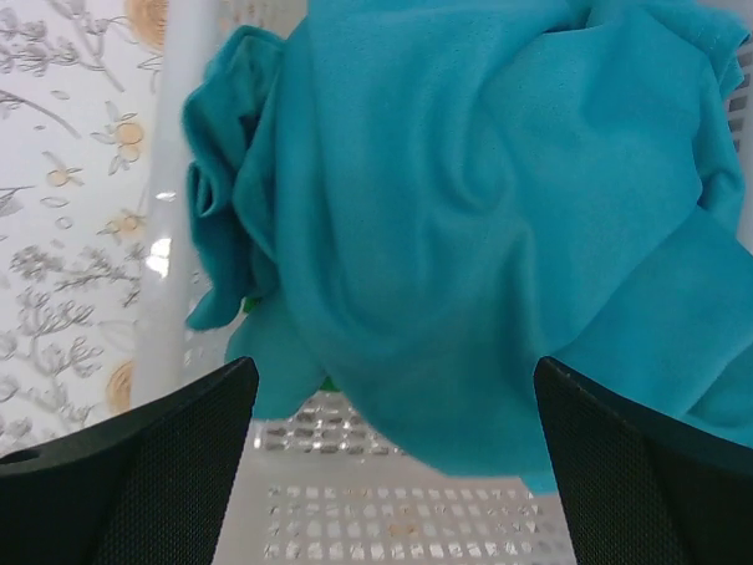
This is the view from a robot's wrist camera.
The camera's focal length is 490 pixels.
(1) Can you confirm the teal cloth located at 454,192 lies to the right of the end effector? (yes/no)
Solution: Yes
